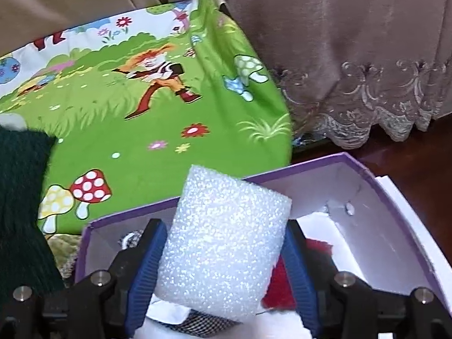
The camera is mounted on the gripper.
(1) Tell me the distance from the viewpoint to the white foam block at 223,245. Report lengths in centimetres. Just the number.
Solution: 10.6
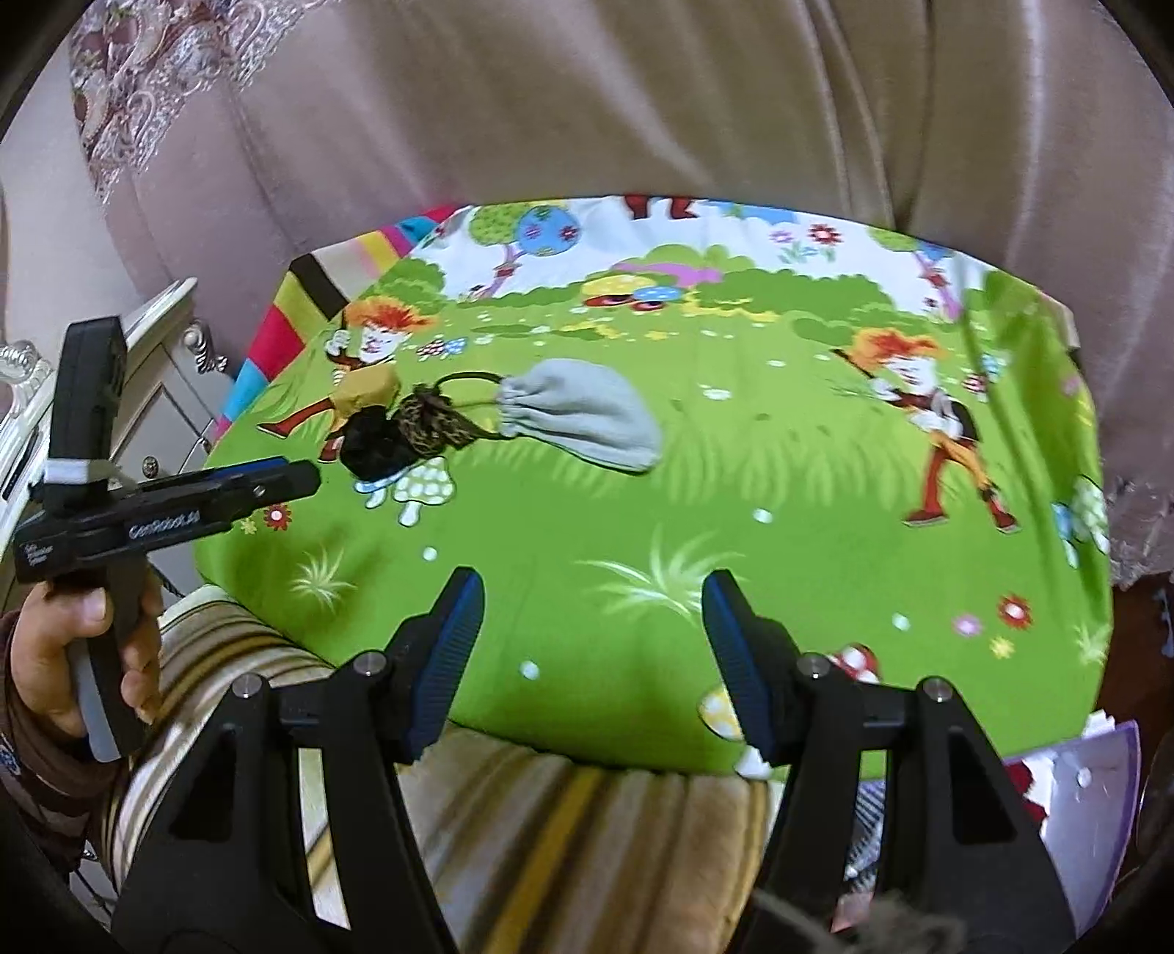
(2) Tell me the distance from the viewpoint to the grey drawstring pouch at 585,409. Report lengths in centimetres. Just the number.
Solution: 33.6
